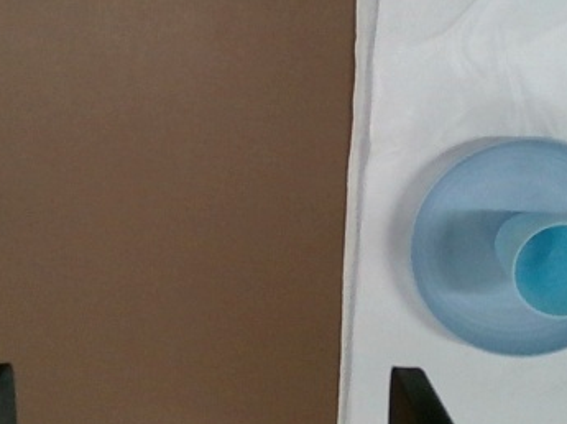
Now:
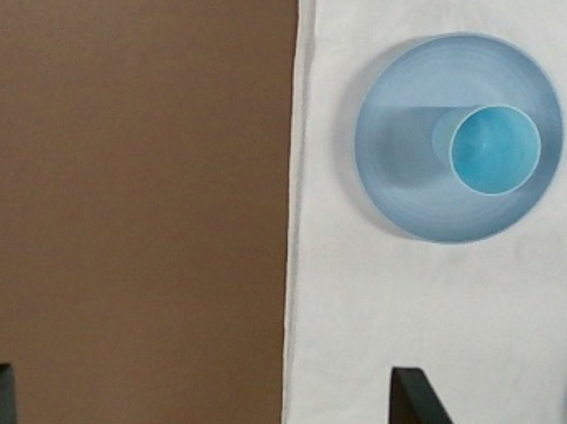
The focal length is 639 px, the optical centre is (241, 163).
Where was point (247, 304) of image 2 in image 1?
[298, 407]
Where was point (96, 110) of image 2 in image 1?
[147, 209]
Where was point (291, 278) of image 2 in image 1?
[344, 383]
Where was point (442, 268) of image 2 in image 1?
[507, 379]
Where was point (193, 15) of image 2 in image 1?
[245, 115]
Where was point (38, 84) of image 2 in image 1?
[92, 182]
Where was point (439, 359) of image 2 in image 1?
out of view
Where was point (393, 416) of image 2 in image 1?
on the gripper
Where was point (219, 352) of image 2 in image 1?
out of view
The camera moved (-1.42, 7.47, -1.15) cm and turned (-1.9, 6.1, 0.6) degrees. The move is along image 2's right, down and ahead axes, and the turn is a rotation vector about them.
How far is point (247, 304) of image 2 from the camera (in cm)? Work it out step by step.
Same point in image 1: (298, 407)
Lens distortion: small
Corrected for the turn = (298, 407) rotated by (1.9, -6.1, -0.6) degrees = (232, 382)
Parallax in y = 382 - 304 = 78 px
Pixels from centre = 382 - 163 = 219 px
Depth = (focal length * move down - pixels from centre * move ahead) / parallax = (639 * 7.47 - 219 * (-1.15)) / 78 = (4773.33 - (-251.85)) / 78 = 5025.18 / 78 = 64.4 cm
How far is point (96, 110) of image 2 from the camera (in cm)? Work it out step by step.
Same point in image 1: (147, 209)
Lens distortion: small
Corrected for the turn = (147, 209) rotated by (1.9, -6.1, -0.6) degrees = (77, 190)
Parallax in y = 190 - 110 = 80 px
Pixels from centre = 190 - 163 = 27 px
Depth = (focal length * move down - pixels from centre * move ahead) / parallax = (639 * 7.47 - 27 * (-1.15)) / 80 = (4773.33 - (-31.05)) / 80 = 4804.38 / 80 = 60.1 cm
